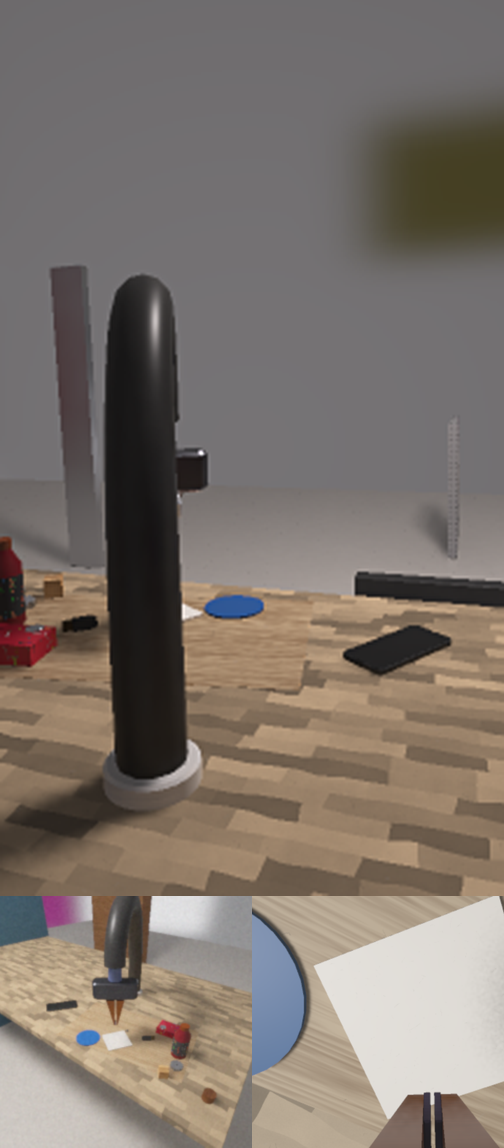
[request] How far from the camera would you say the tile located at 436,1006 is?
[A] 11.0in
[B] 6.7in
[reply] B
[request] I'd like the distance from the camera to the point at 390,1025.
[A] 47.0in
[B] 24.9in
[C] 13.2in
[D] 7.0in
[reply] D
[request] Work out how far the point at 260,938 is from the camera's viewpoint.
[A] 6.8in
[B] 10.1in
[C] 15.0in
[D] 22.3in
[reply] A
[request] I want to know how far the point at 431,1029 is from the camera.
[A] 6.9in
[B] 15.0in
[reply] A
